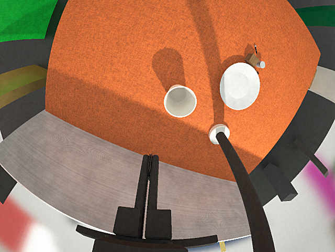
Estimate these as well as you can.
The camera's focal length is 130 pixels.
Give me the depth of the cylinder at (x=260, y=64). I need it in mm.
around 355 mm
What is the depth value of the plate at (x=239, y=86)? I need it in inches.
around 16.7 in
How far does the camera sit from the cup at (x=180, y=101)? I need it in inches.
around 17.8 in
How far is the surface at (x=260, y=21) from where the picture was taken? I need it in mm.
around 296 mm
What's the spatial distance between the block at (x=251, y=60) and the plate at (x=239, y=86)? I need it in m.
around 0.111 m
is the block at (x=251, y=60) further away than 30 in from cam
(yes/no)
no
